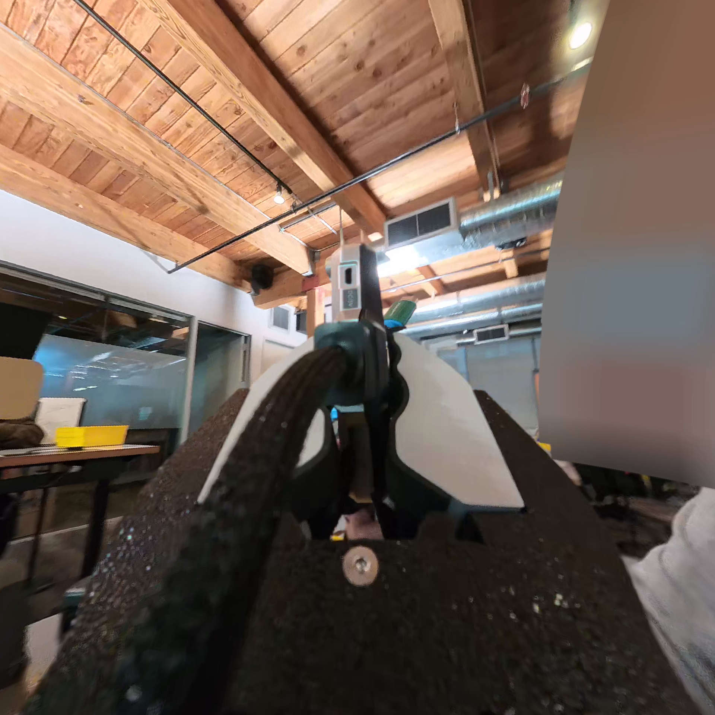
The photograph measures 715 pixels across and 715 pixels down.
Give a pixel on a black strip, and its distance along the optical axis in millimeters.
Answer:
[373, 309], 116 millimeters

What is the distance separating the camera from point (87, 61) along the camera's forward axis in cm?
208.7

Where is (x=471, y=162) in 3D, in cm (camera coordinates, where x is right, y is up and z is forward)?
(111.1, 190.7, 293.0)

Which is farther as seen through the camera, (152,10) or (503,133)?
(503,133)

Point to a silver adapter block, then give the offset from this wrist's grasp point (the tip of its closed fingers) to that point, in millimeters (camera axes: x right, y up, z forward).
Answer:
(348, 282), offset (-4, 19, -29)

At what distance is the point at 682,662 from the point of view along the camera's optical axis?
0.731ft

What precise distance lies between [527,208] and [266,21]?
7.284 feet

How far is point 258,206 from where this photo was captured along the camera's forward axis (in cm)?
348.9

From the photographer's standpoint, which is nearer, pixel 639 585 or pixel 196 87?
pixel 639 585

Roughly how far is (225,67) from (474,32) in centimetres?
160.2

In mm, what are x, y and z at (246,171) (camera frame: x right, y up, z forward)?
(-1110, 1864, 3006)

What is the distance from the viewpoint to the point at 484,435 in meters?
0.078

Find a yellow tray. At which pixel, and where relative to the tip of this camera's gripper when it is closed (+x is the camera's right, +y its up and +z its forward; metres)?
(91, 435), offset (-1.390, -0.416, 1.421)

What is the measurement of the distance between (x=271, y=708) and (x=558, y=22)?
3141mm

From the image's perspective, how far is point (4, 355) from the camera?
1.136 meters

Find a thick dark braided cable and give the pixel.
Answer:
[270, 425]

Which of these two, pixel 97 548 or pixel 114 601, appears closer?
pixel 114 601

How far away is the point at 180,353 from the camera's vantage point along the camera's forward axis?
397.7 centimetres

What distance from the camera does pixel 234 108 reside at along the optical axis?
2.403 m

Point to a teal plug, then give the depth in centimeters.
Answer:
(340, 348), 9.7 centimeters

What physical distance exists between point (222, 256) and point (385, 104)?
10.248 feet

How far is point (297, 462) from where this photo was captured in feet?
0.217
